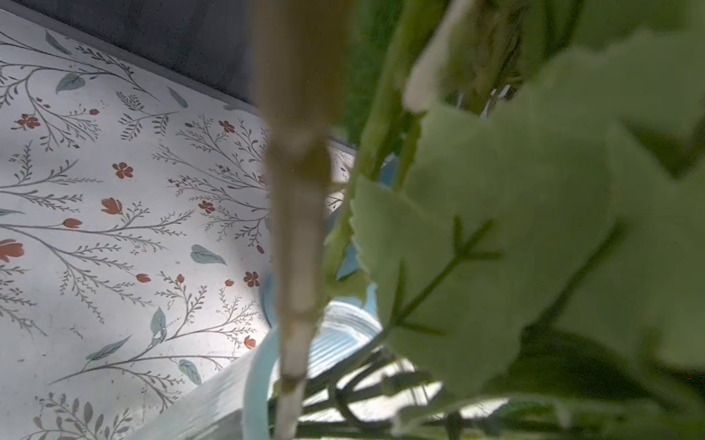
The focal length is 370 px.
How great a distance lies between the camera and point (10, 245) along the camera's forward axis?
9.86 inches

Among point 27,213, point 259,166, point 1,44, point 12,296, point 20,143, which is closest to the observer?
point 12,296

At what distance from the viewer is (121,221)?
1.007ft

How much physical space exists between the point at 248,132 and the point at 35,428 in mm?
347

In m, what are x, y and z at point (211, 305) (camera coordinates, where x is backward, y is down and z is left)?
(-0.314, 0.069, 0.119)

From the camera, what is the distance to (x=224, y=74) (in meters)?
0.507

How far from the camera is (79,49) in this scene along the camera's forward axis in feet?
1.251

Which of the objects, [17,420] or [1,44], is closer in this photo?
[17,420]

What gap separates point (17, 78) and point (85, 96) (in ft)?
0.150

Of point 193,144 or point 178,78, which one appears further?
point 178,78

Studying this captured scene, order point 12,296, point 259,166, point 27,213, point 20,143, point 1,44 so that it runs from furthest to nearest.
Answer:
point 259,166 > point 1,44 > point 20,143 > point 27,213 > point 12,296

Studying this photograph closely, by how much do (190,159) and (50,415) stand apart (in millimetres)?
244

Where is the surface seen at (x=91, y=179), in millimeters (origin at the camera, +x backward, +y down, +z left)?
(-312, -30, 213)

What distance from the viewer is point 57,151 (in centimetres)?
30.9

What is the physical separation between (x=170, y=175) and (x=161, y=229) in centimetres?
6.2

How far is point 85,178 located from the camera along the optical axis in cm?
31.0

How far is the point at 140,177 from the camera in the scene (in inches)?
13.46

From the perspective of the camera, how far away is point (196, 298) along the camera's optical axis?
309 millimetres

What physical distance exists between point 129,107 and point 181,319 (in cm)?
21.5

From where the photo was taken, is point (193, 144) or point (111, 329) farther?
point (193, 144)

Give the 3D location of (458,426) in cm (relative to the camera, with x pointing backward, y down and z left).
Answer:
(-9.9, 5.4, -3.0)

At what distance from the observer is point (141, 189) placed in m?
0.336

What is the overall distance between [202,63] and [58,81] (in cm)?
17.3
